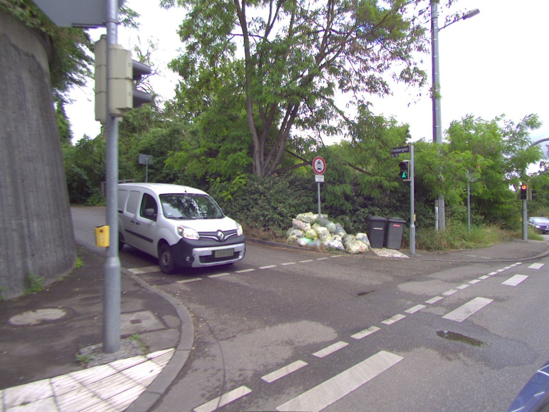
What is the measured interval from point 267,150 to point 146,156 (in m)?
8.56

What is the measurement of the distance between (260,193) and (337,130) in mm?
3614

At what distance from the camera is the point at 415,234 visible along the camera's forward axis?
1218cm

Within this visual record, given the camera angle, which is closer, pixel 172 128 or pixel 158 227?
pixel 158 227

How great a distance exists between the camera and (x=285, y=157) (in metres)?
15.8

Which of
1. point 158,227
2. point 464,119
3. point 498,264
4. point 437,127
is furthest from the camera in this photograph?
point 464,119

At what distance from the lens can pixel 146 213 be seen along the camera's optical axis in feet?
24.1

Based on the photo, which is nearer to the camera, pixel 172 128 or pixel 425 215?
pixel 425 215

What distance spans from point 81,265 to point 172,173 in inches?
536

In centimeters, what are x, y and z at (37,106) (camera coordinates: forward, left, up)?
(589, 409, 166)

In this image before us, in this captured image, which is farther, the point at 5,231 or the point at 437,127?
the point at 437,127

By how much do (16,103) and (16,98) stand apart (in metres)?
0.07

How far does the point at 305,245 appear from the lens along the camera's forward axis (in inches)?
423

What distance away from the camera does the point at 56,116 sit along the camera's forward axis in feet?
129

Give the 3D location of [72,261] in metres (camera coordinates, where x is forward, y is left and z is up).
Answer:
(6.42, 3.79, -1.01)

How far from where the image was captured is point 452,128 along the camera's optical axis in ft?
59.5

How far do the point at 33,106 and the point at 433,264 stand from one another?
366 inches

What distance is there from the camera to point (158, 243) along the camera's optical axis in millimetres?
7326

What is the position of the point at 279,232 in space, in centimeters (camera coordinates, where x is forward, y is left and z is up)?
(1124, -16, -84)

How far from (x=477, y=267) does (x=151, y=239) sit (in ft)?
25.6

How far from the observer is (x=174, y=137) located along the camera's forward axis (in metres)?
20.5

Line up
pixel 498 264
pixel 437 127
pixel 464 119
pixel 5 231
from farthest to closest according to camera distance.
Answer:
pixel 464 119, pixel 437 127, pixel 498 264, pixel 5 231

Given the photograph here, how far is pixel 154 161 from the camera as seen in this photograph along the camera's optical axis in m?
19.4
